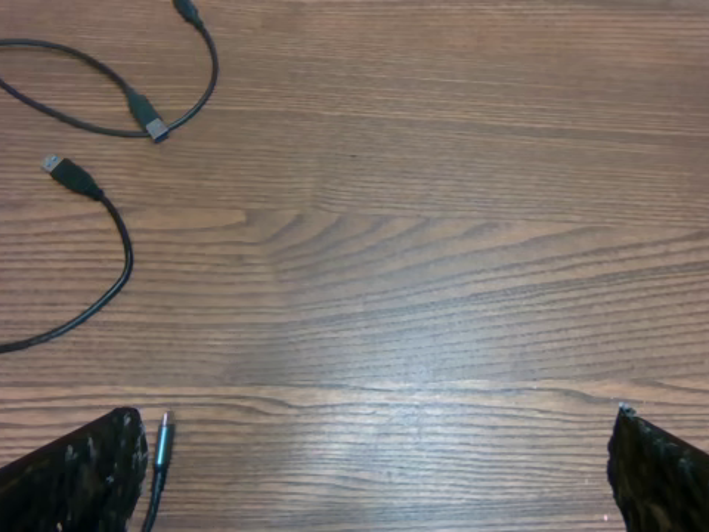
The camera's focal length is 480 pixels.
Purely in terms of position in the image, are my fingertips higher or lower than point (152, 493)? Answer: higher
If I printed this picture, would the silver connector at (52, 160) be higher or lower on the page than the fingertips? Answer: higher
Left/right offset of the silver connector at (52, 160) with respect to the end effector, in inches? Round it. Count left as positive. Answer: +9
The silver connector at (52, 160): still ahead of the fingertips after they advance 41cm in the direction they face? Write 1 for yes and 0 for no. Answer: 0
